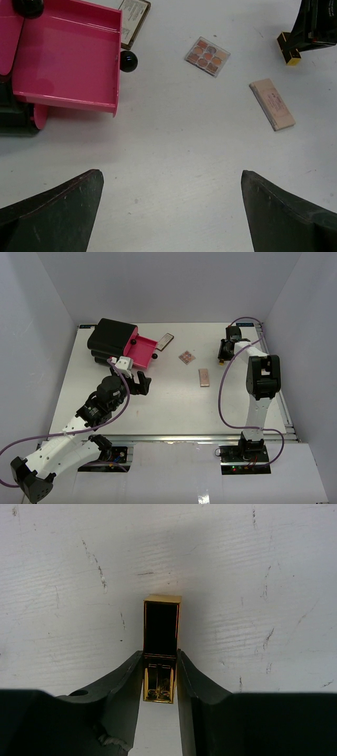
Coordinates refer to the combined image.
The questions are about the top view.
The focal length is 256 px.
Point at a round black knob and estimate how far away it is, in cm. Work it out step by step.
Position in the image: (128, 60)
Endpoints: (128, 72), (129, 50)
Apparent size = sqrt((129 - 128)^2 + (72 - 50)^2) = 22 px
Physical size ≈ 2.9 cm
Distance from the camera = focal length * physical size / apparent size = 256 * 2.9 / 22 = 33.7 cm
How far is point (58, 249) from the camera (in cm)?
9.9
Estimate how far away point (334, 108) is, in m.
0.52
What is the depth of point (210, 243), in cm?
36.2
